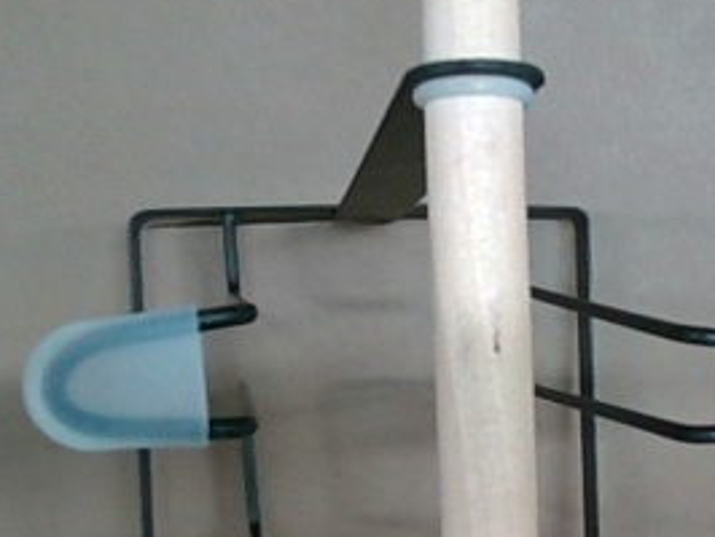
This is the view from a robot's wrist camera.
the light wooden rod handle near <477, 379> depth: 13.3 cm.
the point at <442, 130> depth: 13.8 cm.
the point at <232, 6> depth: 32.6 cm.
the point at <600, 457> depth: 33.0 cm.
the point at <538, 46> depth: 32.6 cm.
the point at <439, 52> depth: 14.0 cm.
